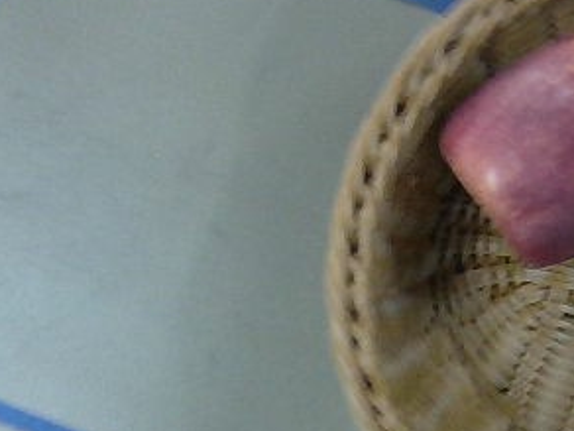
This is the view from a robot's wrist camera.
From the viewpoint of this photo, point (177, 396) is 41.1 cm away.
The direct distance between point (248, 148) and point (382, 339) works out to 11.6 cm.
Measured point to point, point (59, 42) and point (242, 46) are 8.0 cm apart.
The distance between the lens and point (437, 298) is 37.8 cm.
The direct distance between point (183, 396) and point (177, 396) works out to 0.3 cm.
The estimated depth of point (248, 148) from the camera is 40.5 cm.
Point (183, 396) appears at a camera distance of 41.0 cm.
Between point (59, 42) and point (382, 339), the one closer to the camera is point (382, 339).
